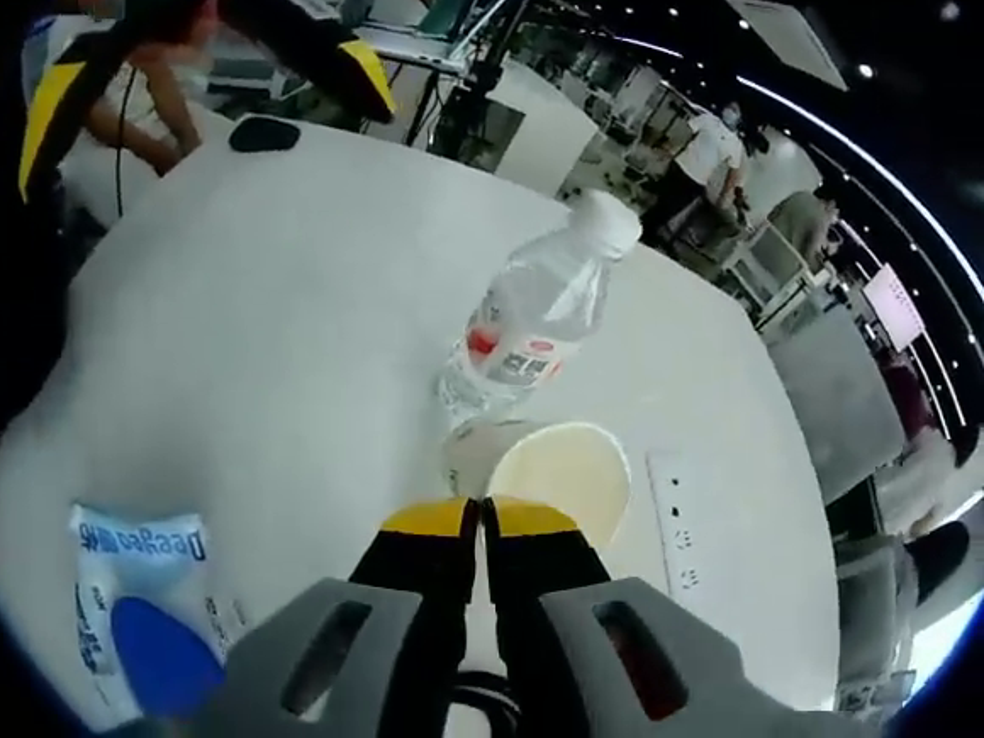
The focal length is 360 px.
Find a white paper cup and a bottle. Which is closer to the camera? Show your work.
White paper cup: at (560, 480), depth ≈ 12.5 cm
Bottle: at (535, 331), depth ≈ 18.2 cm
Comparison: 12.5 < 18.2
Closer: white paper cup
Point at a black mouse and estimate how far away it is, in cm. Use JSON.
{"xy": [263, 133], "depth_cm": 37.9}
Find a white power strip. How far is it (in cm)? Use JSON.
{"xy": [679, 526], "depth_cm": 27.9}
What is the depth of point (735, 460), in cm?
38.2
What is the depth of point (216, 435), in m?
0.180
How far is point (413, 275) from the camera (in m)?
0.340
